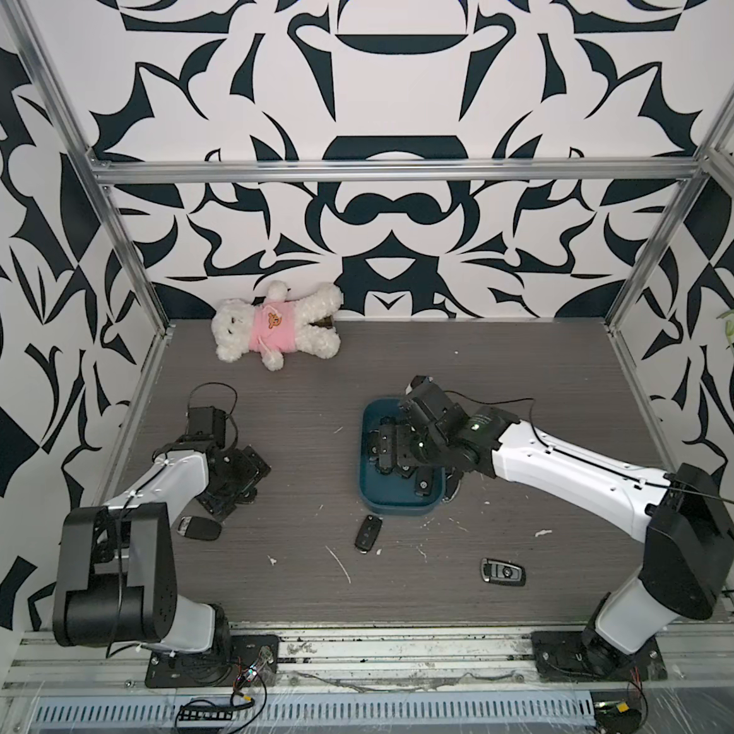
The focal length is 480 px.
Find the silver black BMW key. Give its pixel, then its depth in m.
(500, 572), 0.828 m
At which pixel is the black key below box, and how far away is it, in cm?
(368, 530), 87.3 cm
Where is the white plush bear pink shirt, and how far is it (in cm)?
(273, 327), 110.2 cm
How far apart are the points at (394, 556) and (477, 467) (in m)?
0.35
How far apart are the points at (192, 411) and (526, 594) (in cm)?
64.3
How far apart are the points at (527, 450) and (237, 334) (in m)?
0.74
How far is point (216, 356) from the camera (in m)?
1.13
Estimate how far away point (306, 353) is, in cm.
110.7
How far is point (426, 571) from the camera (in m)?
0.85
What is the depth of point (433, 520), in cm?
90.2
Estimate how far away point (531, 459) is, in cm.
54.6
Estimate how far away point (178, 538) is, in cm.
87.7
